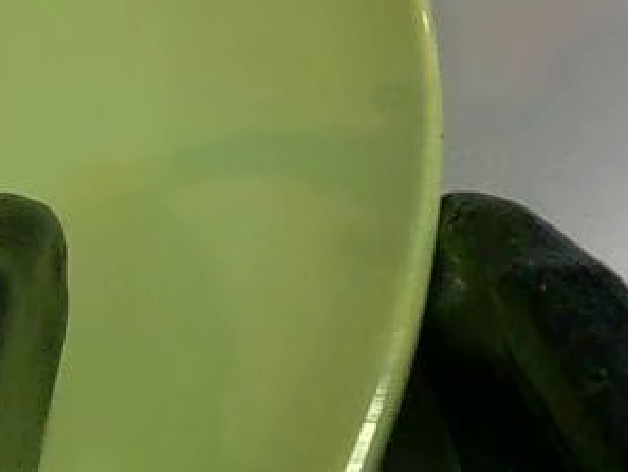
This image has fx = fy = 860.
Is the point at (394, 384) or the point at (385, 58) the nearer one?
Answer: The point at (394, 384)
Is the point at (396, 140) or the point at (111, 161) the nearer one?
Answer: The point at (396, 140)
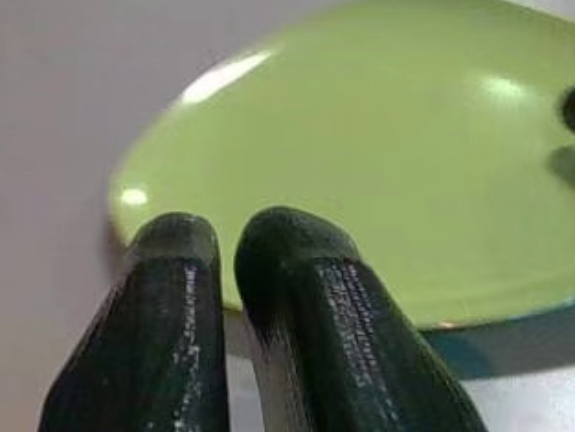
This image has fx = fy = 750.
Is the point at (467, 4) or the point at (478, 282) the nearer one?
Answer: The point at (478, 282)
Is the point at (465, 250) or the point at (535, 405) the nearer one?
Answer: The point at (535, 405)
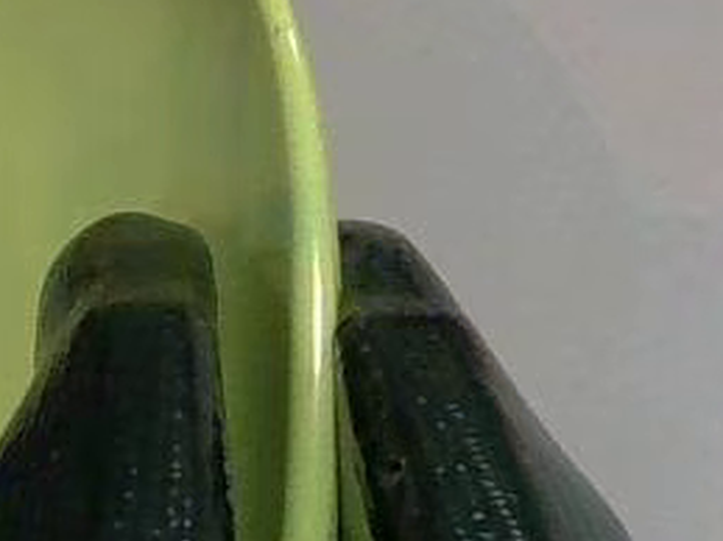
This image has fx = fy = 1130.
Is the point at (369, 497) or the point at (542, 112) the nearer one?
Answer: The point at (369, 497)
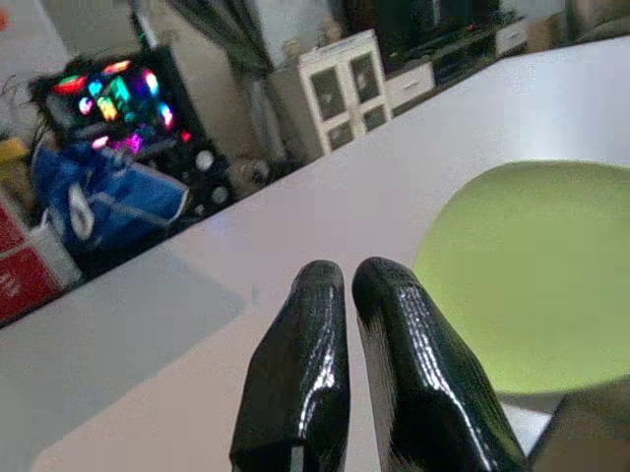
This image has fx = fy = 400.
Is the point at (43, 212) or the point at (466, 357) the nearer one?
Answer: The point at (466, 357)
